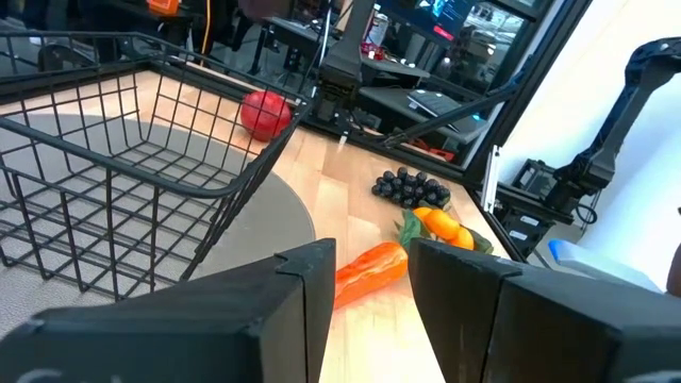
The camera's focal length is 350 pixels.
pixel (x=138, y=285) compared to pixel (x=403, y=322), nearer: pixel (x=138, y=285)
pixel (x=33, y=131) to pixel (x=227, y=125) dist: 0.438 m
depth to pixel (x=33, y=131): 0.183 m
